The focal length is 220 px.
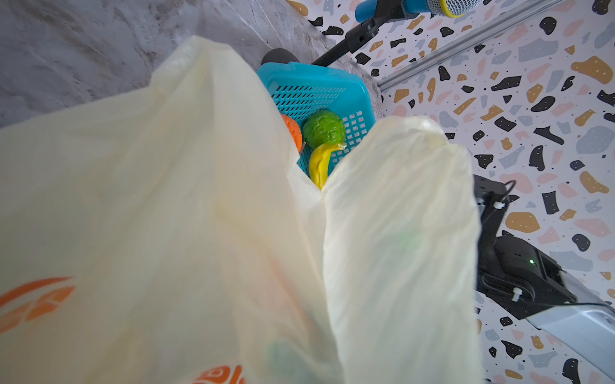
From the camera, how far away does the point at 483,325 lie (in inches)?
25.44

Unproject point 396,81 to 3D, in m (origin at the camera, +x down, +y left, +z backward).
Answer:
(-0.387, -0.319, -0.739)

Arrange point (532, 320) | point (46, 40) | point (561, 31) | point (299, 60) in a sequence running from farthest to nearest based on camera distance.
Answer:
point (561, 31) > point (299, 60) > point (532, 320) > point (46, 40)

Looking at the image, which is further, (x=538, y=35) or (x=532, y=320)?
(x=538, y=35)

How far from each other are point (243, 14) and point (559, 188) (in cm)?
80.1

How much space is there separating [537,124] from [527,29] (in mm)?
227

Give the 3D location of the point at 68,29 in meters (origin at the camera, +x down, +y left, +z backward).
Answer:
(-0.139, 0.201, -0.185)

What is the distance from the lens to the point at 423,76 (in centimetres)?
70.3

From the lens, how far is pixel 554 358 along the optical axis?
0.56 metres

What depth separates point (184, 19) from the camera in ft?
0.85

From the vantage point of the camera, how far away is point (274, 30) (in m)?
0.38

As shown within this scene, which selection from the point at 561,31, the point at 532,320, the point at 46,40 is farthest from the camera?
the point at 561,31

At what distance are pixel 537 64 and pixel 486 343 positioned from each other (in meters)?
0.73

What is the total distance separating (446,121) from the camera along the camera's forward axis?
0.67 metres

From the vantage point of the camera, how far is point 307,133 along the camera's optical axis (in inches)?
14.90

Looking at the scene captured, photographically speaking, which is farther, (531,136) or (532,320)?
(531,136)

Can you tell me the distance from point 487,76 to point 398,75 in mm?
239

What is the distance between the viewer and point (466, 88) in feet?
2.10

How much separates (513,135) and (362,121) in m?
0.51

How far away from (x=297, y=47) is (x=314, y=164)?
0.24 meters

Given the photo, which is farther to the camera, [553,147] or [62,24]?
[553,147]

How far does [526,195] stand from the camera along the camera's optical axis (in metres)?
0.58

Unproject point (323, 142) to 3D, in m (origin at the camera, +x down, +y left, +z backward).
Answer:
(-0.093, -0.033, -0.367)
